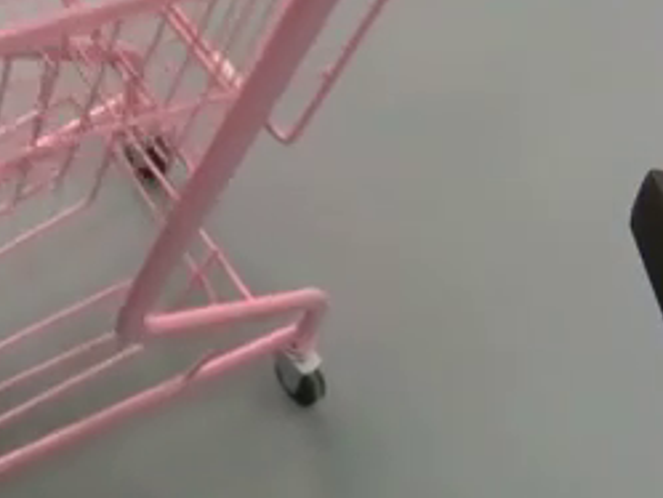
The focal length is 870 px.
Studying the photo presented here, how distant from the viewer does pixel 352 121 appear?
129.7 centimetres

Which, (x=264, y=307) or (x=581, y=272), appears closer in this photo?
(x=264, y=307)

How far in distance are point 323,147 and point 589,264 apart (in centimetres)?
41.0

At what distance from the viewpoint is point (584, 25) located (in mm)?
1550

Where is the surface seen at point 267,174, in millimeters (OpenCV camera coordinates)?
(-91, -101, 1212)

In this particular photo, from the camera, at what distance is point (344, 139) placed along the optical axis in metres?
1.277

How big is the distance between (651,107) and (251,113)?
1.134 metres

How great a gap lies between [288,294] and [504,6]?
80.4cm

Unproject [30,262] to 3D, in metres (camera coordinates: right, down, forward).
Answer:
(-0.371, 0.018, 1.044)

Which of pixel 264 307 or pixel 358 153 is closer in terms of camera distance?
pixel 264 307

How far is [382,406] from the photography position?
1.098 meters

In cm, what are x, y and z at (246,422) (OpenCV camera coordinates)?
(-10.4, 20.7, 104.1)

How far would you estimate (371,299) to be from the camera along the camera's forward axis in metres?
1.167

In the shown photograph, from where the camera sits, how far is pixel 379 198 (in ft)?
4.088

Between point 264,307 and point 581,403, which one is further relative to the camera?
point 581,403

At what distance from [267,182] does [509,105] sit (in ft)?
1.432

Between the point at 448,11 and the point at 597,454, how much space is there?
2.414 ft

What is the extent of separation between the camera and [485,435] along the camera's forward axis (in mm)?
1116

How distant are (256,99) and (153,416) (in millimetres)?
598

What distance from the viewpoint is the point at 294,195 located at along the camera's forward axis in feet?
3.962

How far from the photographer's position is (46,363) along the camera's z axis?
0.984 m
